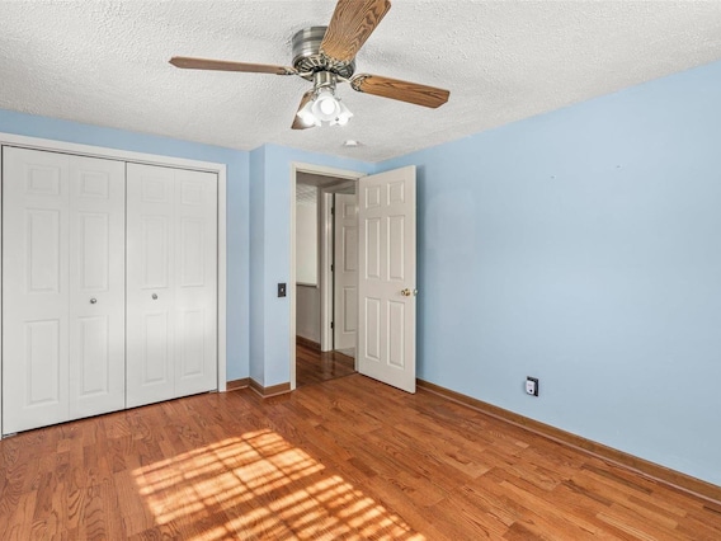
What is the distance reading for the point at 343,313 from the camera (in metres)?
5.12

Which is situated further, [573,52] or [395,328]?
[395,328]

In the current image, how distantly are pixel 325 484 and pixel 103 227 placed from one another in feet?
8.19

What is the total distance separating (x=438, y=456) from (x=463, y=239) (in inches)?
66.6

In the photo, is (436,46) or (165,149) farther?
(165,149)

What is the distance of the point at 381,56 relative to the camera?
1900 millimetres

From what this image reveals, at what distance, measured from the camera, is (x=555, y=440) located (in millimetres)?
2608

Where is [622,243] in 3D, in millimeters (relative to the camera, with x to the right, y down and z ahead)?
(1575, -164, 2298)

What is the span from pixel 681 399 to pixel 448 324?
1.63m

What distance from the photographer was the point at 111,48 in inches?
72.1

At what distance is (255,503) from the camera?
1961mm

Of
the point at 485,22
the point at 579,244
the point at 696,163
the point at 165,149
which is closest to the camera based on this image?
the point at 485,22

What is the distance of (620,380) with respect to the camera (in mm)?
2321

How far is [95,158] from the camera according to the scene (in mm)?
2945

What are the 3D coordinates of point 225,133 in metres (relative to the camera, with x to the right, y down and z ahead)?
(-1.09, -1.10, 3.10)

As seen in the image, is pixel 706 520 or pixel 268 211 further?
pixel 268 211

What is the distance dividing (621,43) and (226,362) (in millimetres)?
3583

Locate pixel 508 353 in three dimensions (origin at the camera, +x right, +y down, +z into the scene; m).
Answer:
(1.12, 0.63, 2.91)

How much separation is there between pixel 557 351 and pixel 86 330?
3.46 m

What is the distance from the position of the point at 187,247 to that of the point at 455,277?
7.68ft

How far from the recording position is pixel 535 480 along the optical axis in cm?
214

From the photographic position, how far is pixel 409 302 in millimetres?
3468

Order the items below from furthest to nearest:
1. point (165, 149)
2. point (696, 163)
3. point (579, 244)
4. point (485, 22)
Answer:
point (165, 149) > point (579, 244) > point (696, 163) > point (485, 22)
